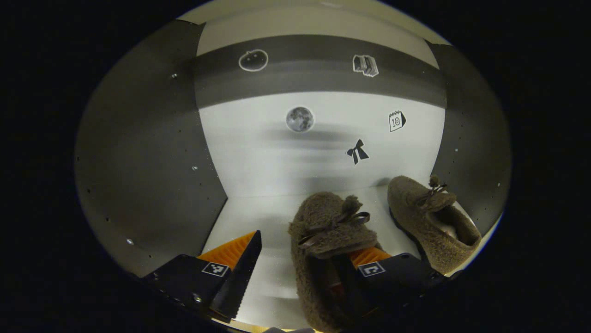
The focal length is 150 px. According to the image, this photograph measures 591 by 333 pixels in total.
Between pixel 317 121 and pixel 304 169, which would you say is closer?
pixel 317 121

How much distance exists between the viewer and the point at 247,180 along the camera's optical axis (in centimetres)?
25.0

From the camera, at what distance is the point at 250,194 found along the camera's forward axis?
27.3 cm

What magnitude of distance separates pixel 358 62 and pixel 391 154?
7.65 inches

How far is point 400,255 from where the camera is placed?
6.1cm

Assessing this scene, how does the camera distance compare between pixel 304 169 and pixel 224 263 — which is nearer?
pixel 224 263

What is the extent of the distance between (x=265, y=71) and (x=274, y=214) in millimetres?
262

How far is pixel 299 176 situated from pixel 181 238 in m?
0.217

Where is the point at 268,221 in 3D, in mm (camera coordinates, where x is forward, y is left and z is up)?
(245, 47, -108)

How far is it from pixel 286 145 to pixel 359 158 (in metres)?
0.128

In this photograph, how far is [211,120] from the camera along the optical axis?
185 mm

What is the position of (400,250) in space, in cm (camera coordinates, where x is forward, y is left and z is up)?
(15.2, -16.6, -14.7)

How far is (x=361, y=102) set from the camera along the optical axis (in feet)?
0.604

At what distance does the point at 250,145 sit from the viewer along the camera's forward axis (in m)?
0.213

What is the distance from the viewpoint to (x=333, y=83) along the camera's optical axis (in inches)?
6.62

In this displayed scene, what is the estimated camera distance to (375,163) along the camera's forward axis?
248mm

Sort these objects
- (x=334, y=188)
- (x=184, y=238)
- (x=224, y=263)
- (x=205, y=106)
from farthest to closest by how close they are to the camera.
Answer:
(x=334, y=188) > (x=205, y=106) > (x=184, y=238) > (x=224, y=263)

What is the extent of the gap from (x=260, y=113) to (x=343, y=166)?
166mm

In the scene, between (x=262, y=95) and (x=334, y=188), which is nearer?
(x=262, y=95)

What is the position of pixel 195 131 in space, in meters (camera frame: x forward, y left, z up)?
(0.182, 0.151, 0.064)

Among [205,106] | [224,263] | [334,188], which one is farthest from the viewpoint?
[334,188]

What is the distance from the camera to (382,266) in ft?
0.179

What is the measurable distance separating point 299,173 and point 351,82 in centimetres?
18.5
